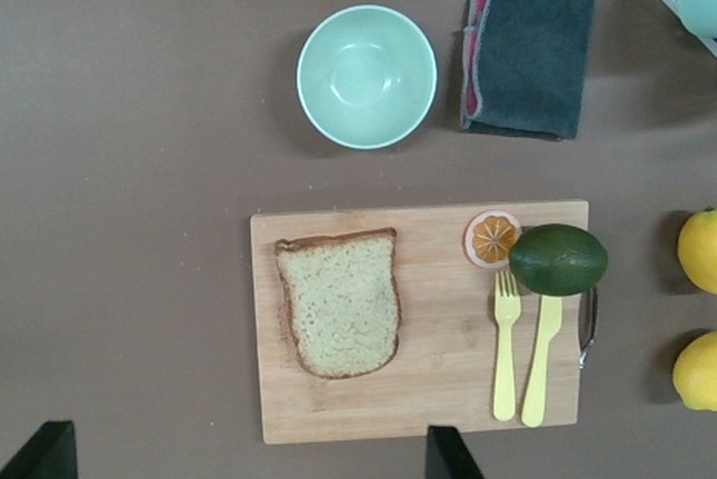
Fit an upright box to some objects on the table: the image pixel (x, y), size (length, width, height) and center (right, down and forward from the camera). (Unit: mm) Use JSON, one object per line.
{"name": "mint green bowl", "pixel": [366, 76], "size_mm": [118, 117, 47], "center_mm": [5, -144, 535]}

